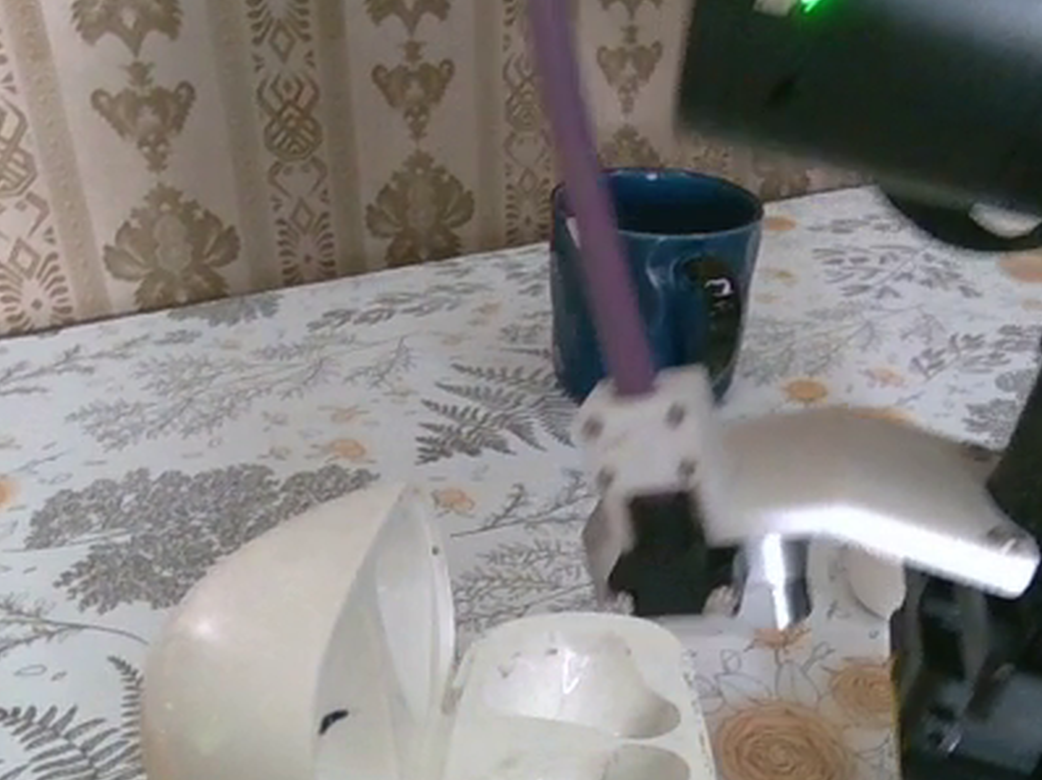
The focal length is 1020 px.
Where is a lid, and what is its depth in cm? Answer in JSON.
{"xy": [297, 681], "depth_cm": 5.8}
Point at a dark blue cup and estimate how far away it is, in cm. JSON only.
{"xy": [663, 202], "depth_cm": 46.4}
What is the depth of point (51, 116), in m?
0.474
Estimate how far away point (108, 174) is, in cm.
49.9
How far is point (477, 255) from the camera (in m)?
0.607
